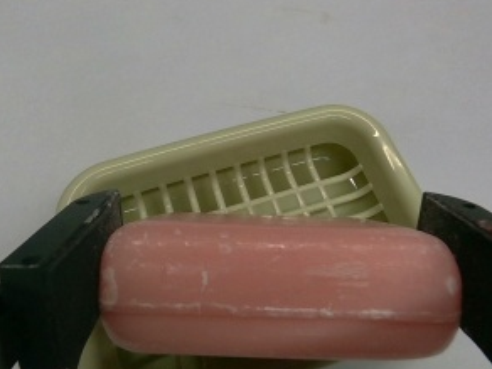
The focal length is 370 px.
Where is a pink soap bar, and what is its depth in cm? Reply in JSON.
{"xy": [288, 287], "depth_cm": 7.1}
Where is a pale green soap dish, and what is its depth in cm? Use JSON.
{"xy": [310, 162], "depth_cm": 14.7}
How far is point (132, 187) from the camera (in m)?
0.135
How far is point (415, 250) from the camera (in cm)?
7.5
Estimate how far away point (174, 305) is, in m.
0.070
